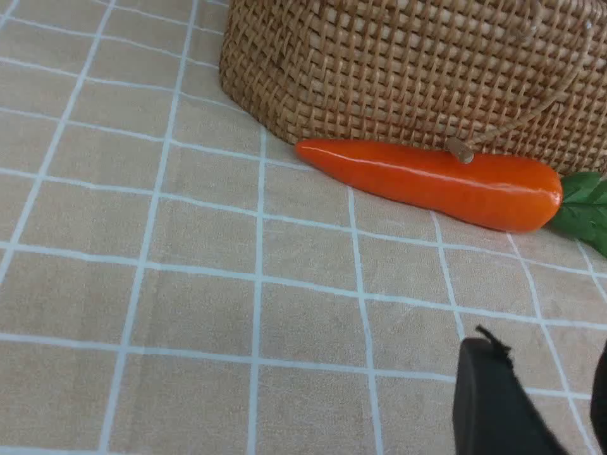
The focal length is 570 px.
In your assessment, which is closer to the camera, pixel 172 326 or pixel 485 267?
pixel 172 326

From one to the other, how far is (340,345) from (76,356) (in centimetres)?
9.8

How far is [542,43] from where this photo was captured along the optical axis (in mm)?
274

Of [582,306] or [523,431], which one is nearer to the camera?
[523,431]

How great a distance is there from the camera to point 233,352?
0.21 metres

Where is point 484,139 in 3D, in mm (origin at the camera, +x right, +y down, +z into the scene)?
(99, -48, 310)

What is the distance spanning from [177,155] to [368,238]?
10.1cm

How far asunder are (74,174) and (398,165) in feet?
0.51

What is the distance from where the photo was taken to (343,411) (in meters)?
0.21

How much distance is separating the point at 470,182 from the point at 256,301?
0.442 feet

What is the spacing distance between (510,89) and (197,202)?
0.551 ft

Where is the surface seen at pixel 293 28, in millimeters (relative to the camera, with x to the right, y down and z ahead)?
(-5, -95, 274)

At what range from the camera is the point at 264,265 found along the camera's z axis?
248 millimetres

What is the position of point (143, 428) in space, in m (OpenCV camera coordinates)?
(-0.052, 0.065, 0.187)

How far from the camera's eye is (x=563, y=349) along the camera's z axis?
0.27 metres

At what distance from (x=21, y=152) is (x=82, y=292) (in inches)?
3.05

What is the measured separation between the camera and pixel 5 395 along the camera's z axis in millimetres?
182

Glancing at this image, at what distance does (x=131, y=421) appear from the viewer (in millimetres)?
188

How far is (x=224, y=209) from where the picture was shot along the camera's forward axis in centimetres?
26.4

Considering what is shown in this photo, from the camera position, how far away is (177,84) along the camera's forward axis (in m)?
0.32

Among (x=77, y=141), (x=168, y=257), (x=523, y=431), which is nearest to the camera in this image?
(x=523, y=431)

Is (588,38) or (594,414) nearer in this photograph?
(594,414)

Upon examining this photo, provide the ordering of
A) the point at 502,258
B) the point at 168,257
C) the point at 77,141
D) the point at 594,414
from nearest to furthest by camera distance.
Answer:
the point at 594,414
the point at 168,257
the point at 77,141
the point at 502,258
